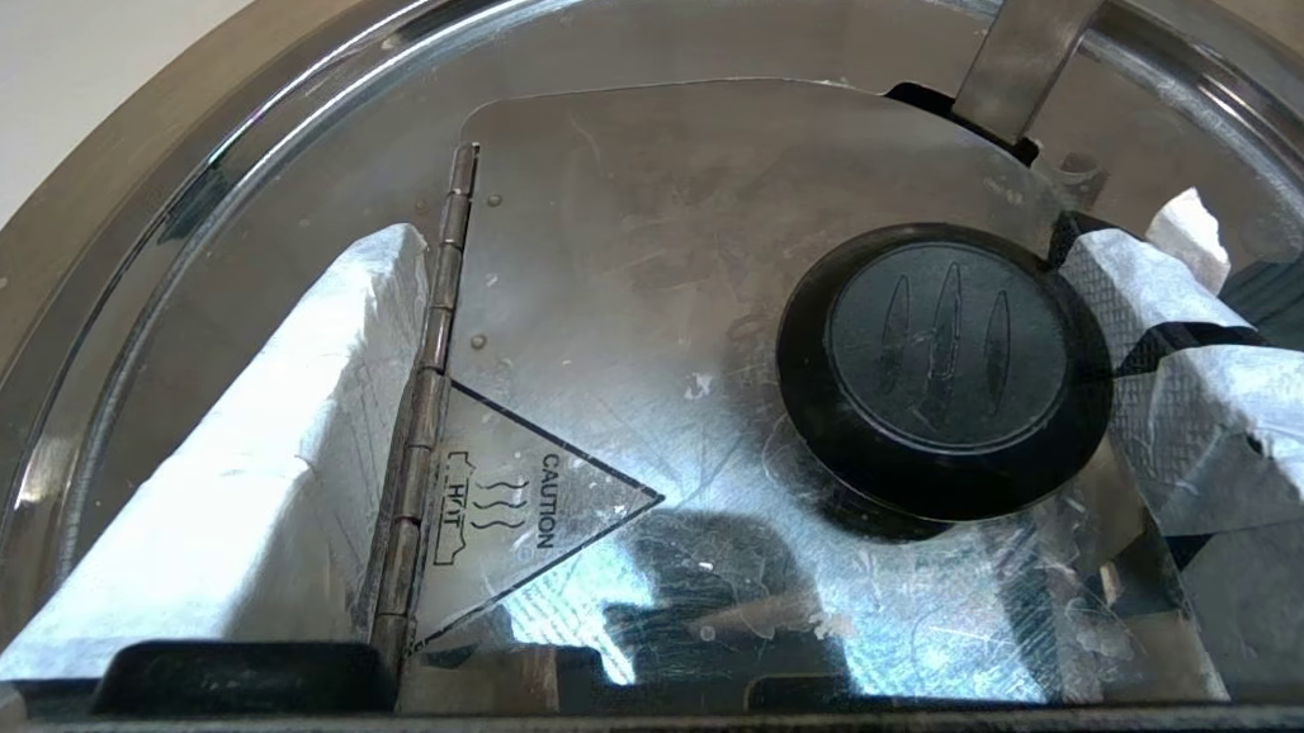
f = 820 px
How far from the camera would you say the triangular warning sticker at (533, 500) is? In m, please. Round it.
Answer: 0.12 metres.
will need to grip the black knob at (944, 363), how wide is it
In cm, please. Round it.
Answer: I'd say 4 centimetres.
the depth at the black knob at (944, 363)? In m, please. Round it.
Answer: Somewhere near 0.11 metres.
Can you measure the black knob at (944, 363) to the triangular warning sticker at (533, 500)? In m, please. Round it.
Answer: They're about 0.06 metres apart.
